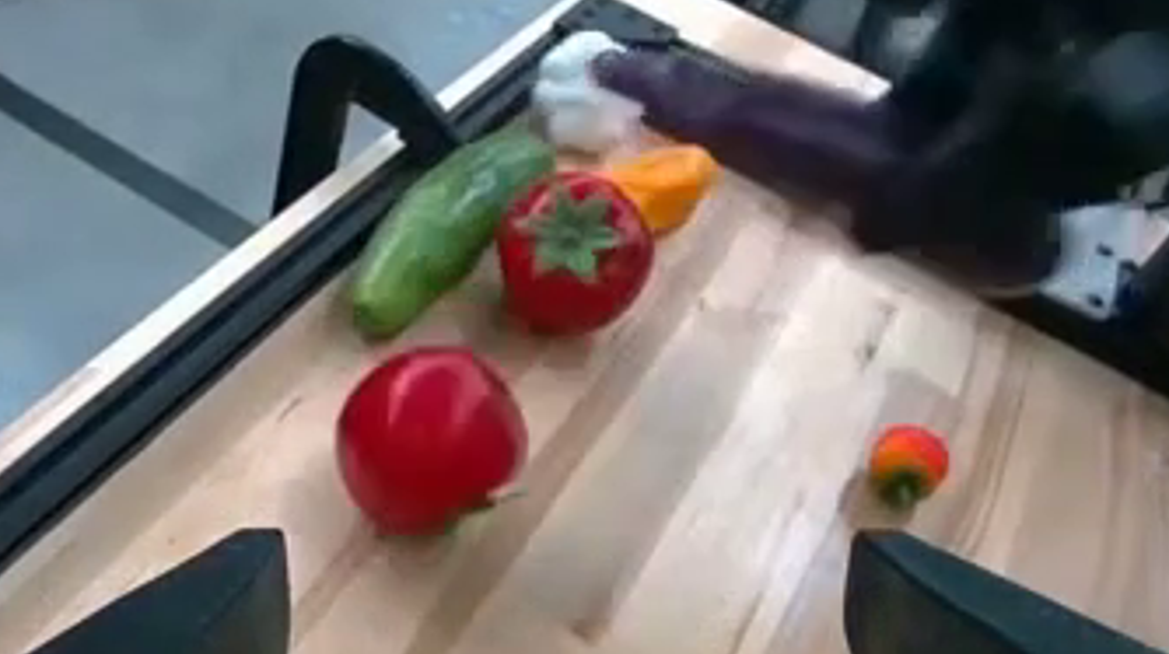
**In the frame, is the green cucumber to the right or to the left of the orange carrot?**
left

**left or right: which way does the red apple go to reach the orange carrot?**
right

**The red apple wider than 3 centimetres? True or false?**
true

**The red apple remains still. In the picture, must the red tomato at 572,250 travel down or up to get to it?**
down

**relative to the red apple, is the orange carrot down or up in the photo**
up

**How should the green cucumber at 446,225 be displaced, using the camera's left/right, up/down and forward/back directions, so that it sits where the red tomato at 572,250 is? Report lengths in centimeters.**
5.4 right, then 1.3 down, then 2.0 back

